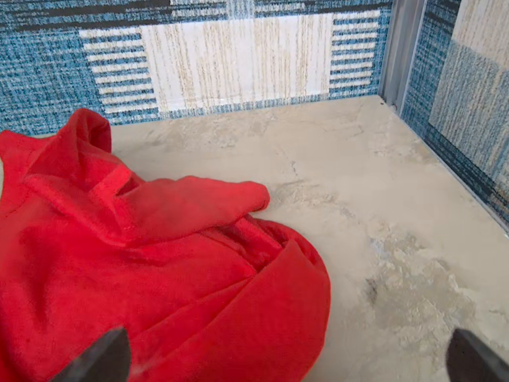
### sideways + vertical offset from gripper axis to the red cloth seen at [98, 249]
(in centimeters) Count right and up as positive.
-9.6, -2.6

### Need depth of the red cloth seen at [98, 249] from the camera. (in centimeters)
17.1

